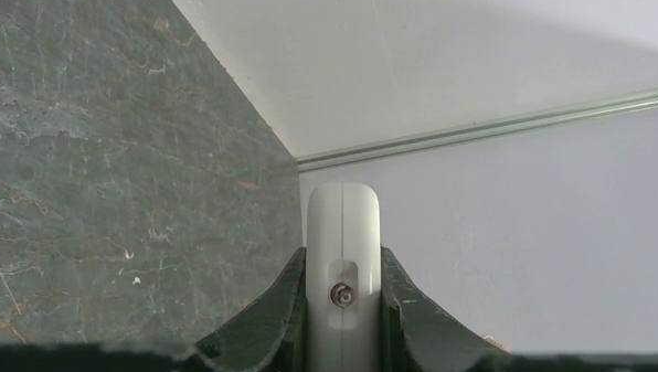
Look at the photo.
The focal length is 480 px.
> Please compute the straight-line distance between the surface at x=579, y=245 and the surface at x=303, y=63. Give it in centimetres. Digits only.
59.2
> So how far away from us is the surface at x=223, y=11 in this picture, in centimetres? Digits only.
65.8
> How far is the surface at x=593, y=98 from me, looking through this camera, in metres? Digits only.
0.921
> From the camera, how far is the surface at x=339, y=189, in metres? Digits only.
0.111
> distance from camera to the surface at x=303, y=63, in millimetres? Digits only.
766
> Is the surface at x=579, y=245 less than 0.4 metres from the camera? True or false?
false
